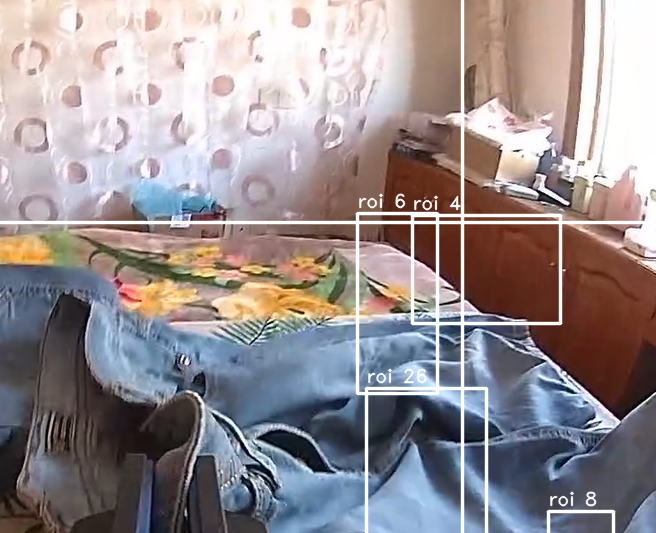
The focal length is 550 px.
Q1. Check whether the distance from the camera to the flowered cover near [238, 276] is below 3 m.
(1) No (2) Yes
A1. (2)

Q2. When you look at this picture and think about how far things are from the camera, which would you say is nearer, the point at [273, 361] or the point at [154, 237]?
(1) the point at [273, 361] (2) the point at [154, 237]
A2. (1)

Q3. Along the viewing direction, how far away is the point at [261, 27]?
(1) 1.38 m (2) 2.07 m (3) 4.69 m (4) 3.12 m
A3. (2)

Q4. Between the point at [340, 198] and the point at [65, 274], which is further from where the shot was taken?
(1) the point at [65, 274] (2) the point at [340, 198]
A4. (2)

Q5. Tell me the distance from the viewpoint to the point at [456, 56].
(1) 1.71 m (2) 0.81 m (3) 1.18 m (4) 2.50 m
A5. (4)

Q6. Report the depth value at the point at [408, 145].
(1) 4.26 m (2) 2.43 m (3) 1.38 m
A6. (2)

